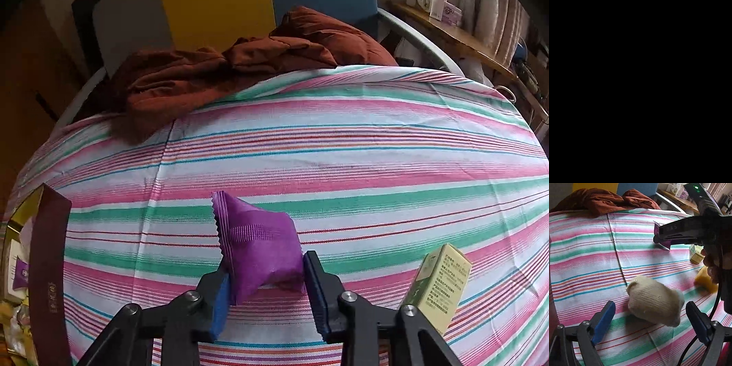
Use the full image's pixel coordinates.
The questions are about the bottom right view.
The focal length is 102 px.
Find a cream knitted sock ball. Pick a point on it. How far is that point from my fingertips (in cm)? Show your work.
Where the fingertips would meet: at (649, 300), depth ≈ 13.1 cm
Cream knitted sock ball: at (655, 300), depth ≈ 10.5 cm
Forward = object depth − fingertip depth = 10.5 − 13.1 = -2.6 cm
Right of the fingertips ≈ 0.6 cm
Down from the fingertips ≈ -0.7 cm
Straight-line distance = √(forward² + right² + down²) = √((-2.6)² + 0.6² + (-0.7)²) = 2.8 cm
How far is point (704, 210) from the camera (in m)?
0.097
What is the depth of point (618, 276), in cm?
16.0
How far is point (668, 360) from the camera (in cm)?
10.5
